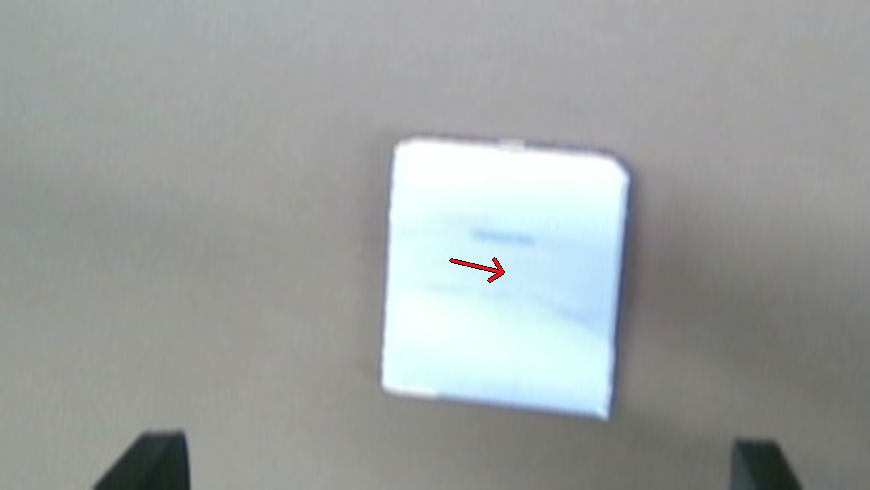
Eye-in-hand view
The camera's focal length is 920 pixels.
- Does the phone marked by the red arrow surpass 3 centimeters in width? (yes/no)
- Yes.
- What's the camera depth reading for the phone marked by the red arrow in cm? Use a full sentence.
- The distance between the lens and the phone marked by the red arrow is 29 centimeters.
